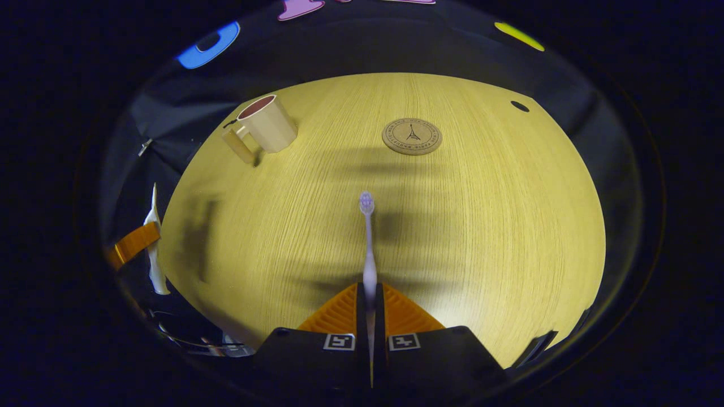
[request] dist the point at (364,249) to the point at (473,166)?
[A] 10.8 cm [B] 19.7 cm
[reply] B
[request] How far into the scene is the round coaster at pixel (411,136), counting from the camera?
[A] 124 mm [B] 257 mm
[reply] B
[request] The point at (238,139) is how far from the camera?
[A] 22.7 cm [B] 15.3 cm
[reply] A
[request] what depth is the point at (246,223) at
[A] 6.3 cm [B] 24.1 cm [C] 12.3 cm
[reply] B
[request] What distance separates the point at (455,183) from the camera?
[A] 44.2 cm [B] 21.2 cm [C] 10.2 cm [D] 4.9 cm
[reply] B
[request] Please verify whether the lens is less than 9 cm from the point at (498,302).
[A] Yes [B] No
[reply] B
